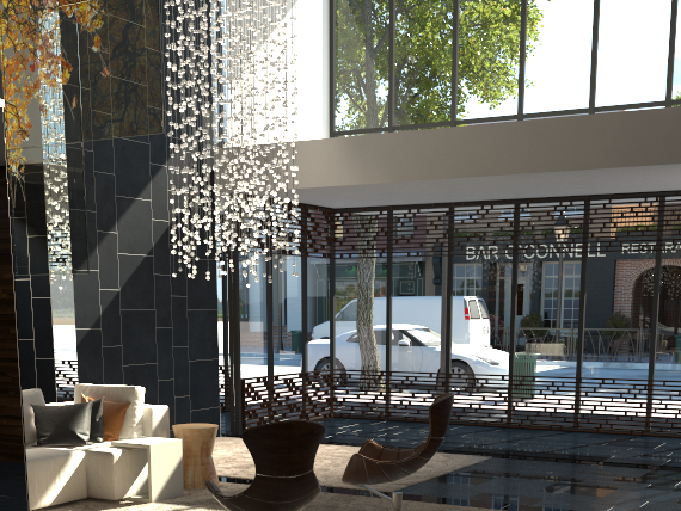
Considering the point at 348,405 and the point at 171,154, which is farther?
the point at 348,405

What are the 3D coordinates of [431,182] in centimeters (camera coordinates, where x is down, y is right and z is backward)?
(-73, 96, -1142)

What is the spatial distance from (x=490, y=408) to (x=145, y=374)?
459 cm

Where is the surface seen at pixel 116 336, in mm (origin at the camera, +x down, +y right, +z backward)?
(806, -2275, -10596)

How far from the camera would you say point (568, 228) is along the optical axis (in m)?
12.8

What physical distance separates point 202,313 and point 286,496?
6.53m

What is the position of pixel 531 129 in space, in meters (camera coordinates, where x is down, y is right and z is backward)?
(-1.17, 1.86, -10.73)

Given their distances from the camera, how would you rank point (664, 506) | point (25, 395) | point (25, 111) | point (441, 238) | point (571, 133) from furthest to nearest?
1. point (441, 238)
2. point (571, 133)
3. point (25, 395)
4. point (664, 506)
5. point (25, 111)

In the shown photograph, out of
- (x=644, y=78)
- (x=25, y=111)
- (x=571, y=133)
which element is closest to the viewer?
(x=25, y=111)

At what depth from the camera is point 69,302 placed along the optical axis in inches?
396

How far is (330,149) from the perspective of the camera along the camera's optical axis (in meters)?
11.8

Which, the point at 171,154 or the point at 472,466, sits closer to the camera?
the point at 472,466

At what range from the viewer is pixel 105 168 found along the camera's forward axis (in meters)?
10.6

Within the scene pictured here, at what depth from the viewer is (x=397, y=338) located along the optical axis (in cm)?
1391

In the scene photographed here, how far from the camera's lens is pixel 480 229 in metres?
13.4

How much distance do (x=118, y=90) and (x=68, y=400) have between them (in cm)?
585

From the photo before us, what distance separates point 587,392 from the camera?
41.1ft

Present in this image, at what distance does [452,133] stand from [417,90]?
291 centimetres

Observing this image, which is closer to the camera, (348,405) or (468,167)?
(468,167)

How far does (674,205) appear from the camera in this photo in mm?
12200

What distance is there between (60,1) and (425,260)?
924 centimetres

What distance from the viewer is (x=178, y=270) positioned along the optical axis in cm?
1154

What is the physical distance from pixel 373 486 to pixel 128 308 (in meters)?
3.57
